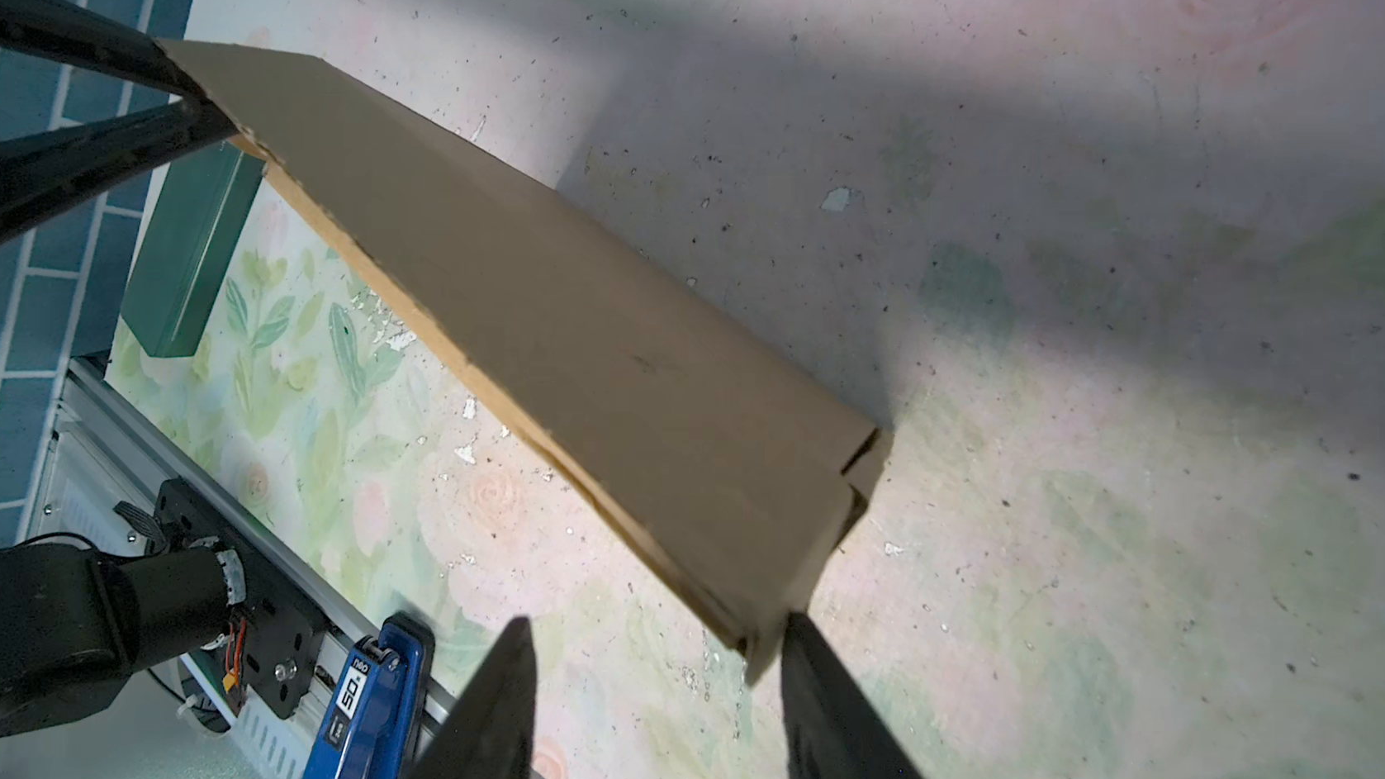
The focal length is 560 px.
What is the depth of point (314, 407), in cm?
38.4
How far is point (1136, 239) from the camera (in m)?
0.20
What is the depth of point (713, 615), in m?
0.08
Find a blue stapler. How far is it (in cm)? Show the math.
Pixel: (363, 747)
Edges: (334, 698), (418, 731)
Apparent span = sqrt((418 - 334)**2 + (731 - 698)**2) = 90 px
Actual span ~ 5.2 cm
Depth = focal length * actual span / apparent span = 560 * 5.2 / 90 = 32.4 cm
